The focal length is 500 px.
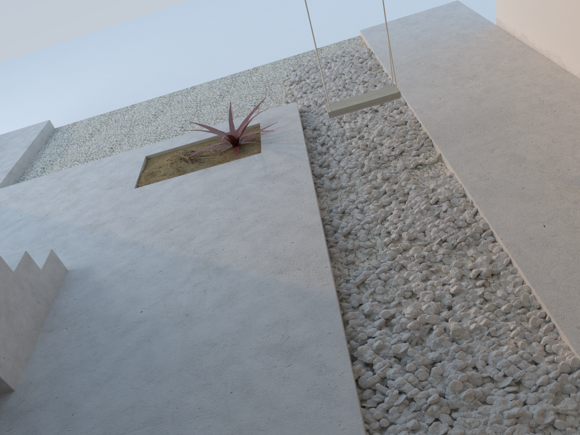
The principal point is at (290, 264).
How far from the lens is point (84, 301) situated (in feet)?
9.44

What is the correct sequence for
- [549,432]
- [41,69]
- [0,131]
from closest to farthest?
[549,432]
[0,131]
[41,69]

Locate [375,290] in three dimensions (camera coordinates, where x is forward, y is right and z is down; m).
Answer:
(2.47, 0.42, 0.13)

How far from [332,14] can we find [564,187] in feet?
24.5

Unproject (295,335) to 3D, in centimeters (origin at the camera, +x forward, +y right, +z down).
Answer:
(224, 3, 31)

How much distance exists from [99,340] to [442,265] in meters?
1.78

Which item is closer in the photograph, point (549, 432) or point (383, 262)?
point (549, 432)

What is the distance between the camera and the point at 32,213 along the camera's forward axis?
400 cm

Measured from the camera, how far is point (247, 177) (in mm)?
3487

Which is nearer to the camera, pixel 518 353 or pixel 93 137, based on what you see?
pixel 518 353

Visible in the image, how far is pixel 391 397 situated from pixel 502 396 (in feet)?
1.33

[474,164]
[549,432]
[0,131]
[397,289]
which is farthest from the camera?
[0,131]

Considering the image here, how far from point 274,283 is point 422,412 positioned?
0.99 metres

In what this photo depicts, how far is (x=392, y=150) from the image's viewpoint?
343 cm

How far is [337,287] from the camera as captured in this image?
2.57m

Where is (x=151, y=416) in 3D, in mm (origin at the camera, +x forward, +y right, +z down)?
(2106, -583, 639)

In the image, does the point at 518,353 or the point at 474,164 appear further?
the point at 474,164

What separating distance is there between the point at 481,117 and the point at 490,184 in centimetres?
82

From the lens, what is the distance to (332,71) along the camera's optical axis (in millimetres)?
4825

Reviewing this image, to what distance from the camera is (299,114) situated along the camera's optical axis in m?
4.15

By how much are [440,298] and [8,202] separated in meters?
3.76

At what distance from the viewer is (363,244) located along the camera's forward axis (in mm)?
2722

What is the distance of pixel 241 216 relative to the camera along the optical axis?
311 cm
